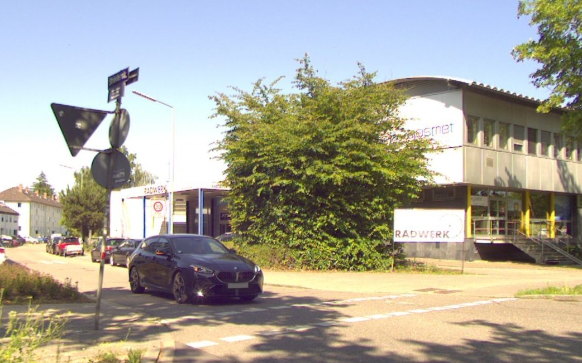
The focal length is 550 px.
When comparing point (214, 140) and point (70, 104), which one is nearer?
point (70, 104)

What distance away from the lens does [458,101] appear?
30605 mm

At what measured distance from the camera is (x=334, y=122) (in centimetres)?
2293

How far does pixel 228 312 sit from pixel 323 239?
44.0 feet

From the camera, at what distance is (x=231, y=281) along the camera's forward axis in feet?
35.6

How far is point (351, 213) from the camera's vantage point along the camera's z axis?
23110mm

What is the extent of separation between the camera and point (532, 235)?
35.4m

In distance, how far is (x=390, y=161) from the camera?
23741 millimetres

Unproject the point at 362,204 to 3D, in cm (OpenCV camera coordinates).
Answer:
(266, 88, 2227)

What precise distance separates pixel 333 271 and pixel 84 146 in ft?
49.5

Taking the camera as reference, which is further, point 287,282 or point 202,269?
point 287,282

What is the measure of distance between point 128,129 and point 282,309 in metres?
4.39

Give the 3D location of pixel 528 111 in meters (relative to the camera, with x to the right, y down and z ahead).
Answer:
(13.04, -3.69, 34.45)

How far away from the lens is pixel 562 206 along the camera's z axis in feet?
126

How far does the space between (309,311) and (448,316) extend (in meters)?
2.35

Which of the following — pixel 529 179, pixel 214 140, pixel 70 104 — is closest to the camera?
pixel 70 104

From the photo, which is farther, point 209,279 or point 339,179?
point 339,179

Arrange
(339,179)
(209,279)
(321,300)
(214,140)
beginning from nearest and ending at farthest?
(209,279) < (321,300) < (339,179) < (214,140)

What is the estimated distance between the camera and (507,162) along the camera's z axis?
32.7 meters

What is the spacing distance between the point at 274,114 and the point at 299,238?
623 centimetres

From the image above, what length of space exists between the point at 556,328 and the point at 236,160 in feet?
47.3

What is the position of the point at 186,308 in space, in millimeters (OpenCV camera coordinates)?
(-1925, 2258, 10008)

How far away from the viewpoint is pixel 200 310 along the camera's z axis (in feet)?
32.1
